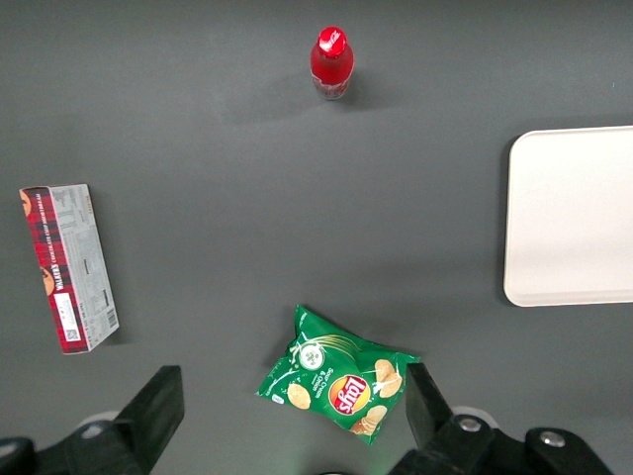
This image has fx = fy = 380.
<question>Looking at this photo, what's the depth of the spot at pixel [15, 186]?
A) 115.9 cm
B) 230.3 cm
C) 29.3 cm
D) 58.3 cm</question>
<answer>D</answer>
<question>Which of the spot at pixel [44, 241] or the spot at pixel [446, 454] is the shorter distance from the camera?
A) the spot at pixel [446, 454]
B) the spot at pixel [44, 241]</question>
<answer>A</answer>
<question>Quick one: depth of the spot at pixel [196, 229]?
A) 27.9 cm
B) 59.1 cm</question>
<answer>B</answer>
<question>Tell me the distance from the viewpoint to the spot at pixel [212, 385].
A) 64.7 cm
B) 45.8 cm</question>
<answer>A</answer>
